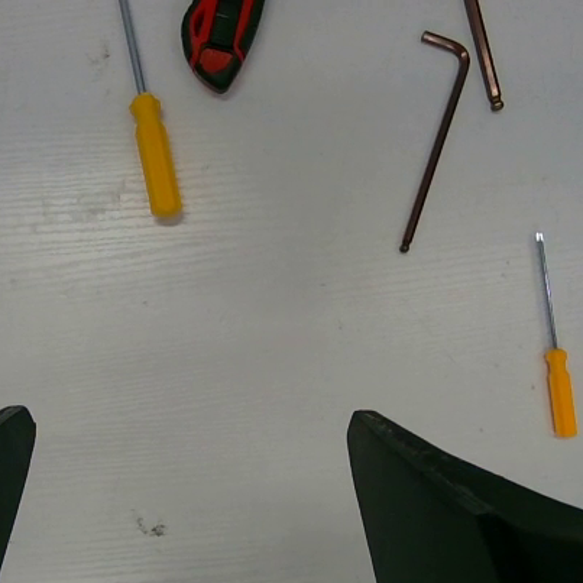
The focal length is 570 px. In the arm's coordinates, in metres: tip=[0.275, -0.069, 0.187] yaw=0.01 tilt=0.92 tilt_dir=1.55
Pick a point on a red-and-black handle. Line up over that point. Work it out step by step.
Red-and-black handle: pixel (224, 29)
Going straight down, the gripper lands at: (187, 397)
Error right in the image ≈ 0.019 m
Error up in the image ≈ 0.201 m
Image right, in the arm's axes = (cos(yaw), sin(yaw)) = (cos(0.01), sin(0.01)) = (1.000, 0.010)
Image up, in the arm's axes = (-sin(yaw), cos(yaw)) = (-0.010, 1.000)
Move = error right × image right + error up × image up = 0.019 × (1.000, 0.010) + 0.201 × (-0.010, 1.000) = (0.017, 0.201) m
New position = tip + move = (0.275, -0.069) + (0.017, 0.201) = (0.292, 0.132) m
Length of the move = √(0.017² + 0.201²) = 0.202 m
Lined up before the move (within 0.02 m)? 0.202 ≥ 0.02, so no
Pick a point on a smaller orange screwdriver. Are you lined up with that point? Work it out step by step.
Smaller orange screwdriver: pixel (557, 384)
Going straight down, the gripper lands at: (187, 397)
Error right in the image ≈ 0.211 m
Error up in the image ≈ 0.009 m
Image right, in the arm's axes = (cos(yaw), sin(yaw)) = (cos(0.01), sin(0.01)) = (1.000, 0.010)
Image up, in the arm's axes = (-sin(yaw), cos(yaw)) = (-0.010, 1.000)
Move = error right × image right + error up × image up = 0.211 × (1.000, 0.010) + 0.009 × (-0.010, 1.000) = (0.211, 0.011) m
New position = tip + move = (0.275, -0.069) + (0.211, 0.011) = (0.486, -0.058) m
Length of the move = √(0.211² + 0.011²) = 0.211 m
Lined up (within 0.02 m)? 0.211 ≥ 0.02, so no
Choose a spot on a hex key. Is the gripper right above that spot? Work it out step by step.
Hex key: pixel (437, 148)
Going straight down, the gripper lands at: (187, 397)
Error right in the image ≈ 0.142 m
Error up in the image ≈ 0.144 m
Image right, in the arm's axes = (cos(yaw), sin(yaw)) = (cos(0.01), sin(0.01)) = (1.000, 0.010)
Image up, in the arm's axes = (-sin(yaw), cos(yaw)) = (-0.010, 1.000)
Move = error right × image right + error up × image up = 0.142 × (1.000, 0.010) + 0.144 × (-0.010, 1.000) = (0.141, 0.145) m
New position = tip + move = (0.275, -0.069) + (0.141, 0.145) = (0.416, 0.076) m
Length of the move = √(0.141² + 0.145²) = 0.202 m
Lined up (within 0.02 m)? 0.202 ≥ 0.02, so no
